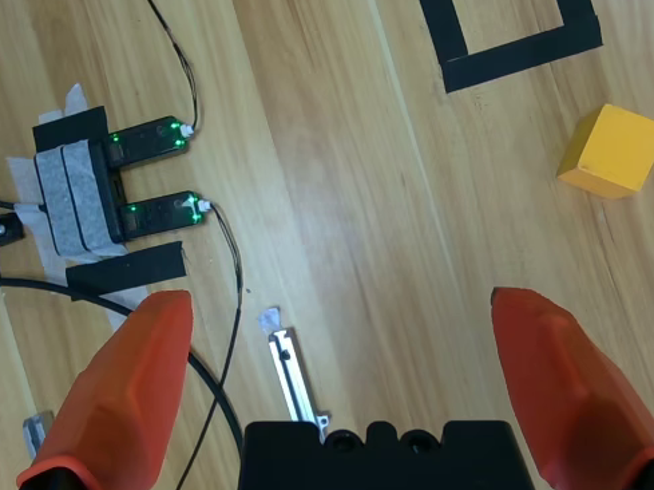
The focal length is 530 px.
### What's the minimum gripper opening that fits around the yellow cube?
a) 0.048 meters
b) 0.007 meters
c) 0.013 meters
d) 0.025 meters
a

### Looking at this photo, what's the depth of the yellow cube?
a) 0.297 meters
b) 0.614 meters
a

